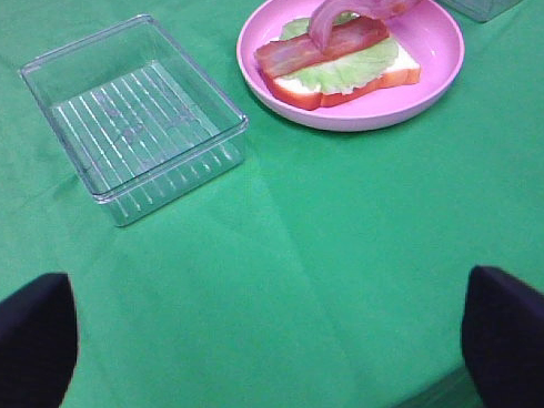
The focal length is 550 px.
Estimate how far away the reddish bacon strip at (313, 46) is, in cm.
52.5
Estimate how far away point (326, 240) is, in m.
0.416
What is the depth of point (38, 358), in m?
0.102
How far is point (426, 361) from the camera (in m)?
0.354
